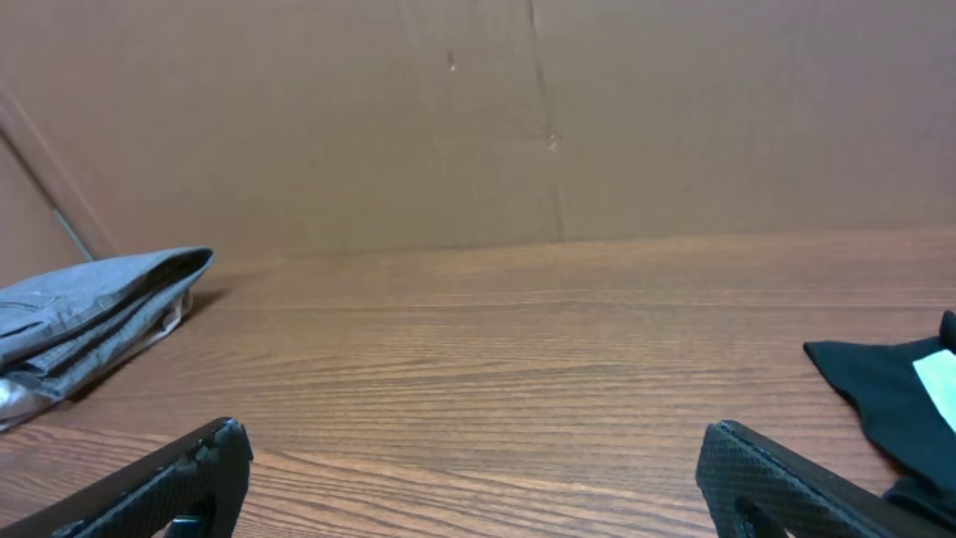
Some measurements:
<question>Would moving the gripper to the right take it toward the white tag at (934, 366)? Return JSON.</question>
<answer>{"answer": true}</answer>
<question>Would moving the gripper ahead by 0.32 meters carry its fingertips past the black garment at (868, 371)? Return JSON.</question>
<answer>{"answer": true}</answer>
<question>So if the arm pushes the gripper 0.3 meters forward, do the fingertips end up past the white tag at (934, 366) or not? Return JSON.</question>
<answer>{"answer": true}</answer>
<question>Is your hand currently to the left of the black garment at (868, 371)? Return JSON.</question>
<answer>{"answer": true}</answer>
